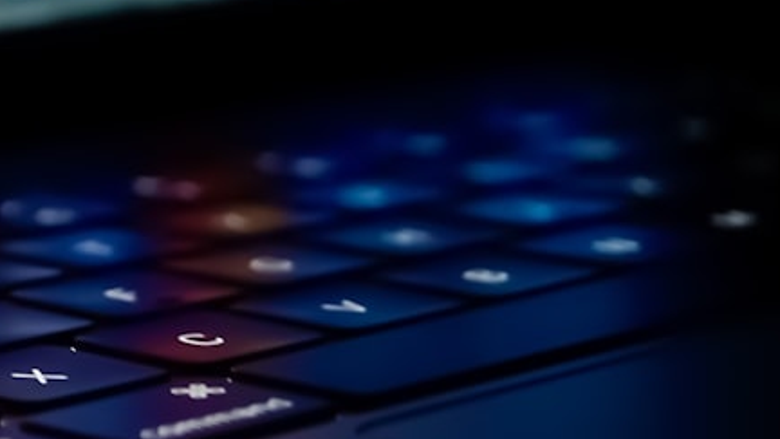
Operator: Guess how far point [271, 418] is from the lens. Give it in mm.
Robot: about 296 mm
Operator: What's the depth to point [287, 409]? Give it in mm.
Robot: about 298 mm
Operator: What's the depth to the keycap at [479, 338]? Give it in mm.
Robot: about 323 mm
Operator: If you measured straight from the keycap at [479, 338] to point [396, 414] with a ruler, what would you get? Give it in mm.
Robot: about 27 mm
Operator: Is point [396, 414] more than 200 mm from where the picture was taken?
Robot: yes
